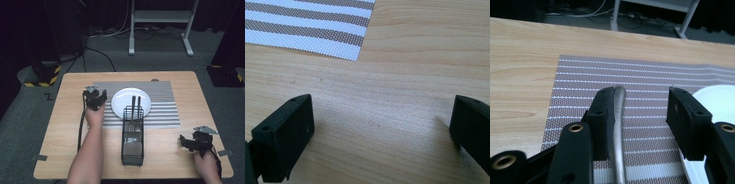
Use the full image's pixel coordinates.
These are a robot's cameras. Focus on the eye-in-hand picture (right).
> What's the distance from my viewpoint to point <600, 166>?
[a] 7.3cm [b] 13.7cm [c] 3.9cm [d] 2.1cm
[b] 13.7cm
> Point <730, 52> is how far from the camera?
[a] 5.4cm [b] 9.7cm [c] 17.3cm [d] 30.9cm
[d] 30.9cm
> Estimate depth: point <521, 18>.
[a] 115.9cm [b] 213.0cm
[a] 115.9cm
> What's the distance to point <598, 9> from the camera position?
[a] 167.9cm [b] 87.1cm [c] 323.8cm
[a] 167.9cm
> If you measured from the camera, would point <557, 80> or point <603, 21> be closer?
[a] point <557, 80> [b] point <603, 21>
[a] point <557, 80>
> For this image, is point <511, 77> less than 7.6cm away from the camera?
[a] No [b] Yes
[a] No
